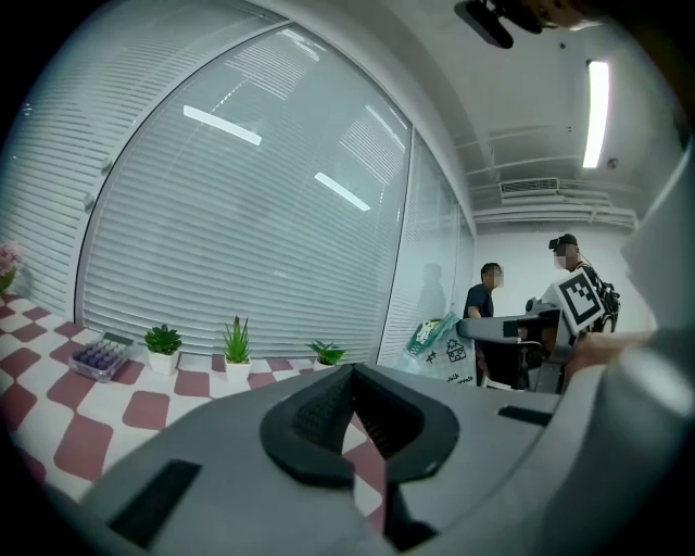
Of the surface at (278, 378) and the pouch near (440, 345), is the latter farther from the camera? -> no
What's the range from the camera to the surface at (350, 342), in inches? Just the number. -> 25.7
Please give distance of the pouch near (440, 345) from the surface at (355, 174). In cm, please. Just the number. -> 68.8
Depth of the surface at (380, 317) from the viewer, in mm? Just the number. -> 760
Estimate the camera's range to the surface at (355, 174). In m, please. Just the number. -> 0.621
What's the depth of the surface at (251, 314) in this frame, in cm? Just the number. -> 40.9
